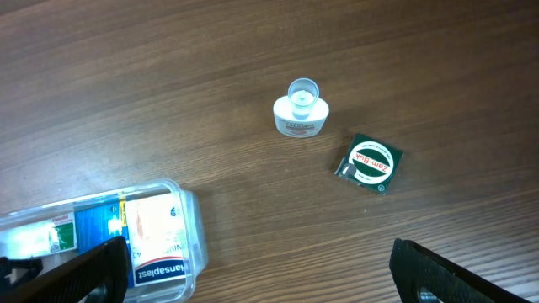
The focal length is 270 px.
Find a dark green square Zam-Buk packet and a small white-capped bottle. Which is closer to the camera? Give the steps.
Dark green square Zam-Buk packet: at (369, 163), depth ≈ 35.6 cm
Small white-capped bottle: at (300, 108), depth ≈ 28.6 cm
Compare the depths: 28.6 < 35.6
Closer to the camera: small white-capped bottle
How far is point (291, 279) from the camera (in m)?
0.365
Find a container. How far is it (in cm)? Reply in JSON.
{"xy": [160, 186], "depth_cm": 40.2}
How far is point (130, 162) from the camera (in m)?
0.414
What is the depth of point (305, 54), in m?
0.423
